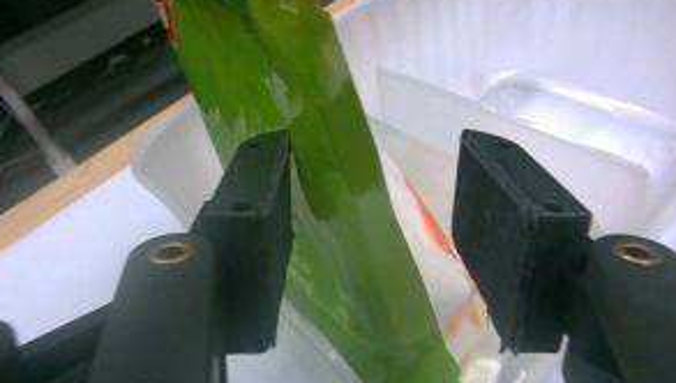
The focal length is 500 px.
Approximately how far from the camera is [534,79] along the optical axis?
30.6 centimetres

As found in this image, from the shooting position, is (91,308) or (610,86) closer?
(91,308)

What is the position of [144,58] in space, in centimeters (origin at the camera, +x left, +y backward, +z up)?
(77.8, -199.7, 53.4)

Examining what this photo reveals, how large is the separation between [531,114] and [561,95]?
2.3cm

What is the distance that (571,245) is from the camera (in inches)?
2.99

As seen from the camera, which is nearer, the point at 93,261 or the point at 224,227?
the point at 224,227

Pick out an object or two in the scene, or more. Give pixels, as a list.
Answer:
- green pouch (335, 197)

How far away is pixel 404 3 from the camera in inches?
9.63

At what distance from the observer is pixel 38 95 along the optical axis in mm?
1614

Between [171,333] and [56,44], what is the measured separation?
1651 mm

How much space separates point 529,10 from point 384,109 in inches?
4.26

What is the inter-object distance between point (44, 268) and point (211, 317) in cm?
25.5

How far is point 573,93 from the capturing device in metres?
0.292

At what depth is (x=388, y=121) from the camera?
0.253 m

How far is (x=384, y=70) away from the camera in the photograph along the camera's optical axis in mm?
241

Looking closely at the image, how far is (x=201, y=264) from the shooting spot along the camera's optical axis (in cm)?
7.3

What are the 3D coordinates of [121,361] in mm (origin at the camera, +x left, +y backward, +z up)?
(25, -57, -19)

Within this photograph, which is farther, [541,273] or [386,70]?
[386,70]
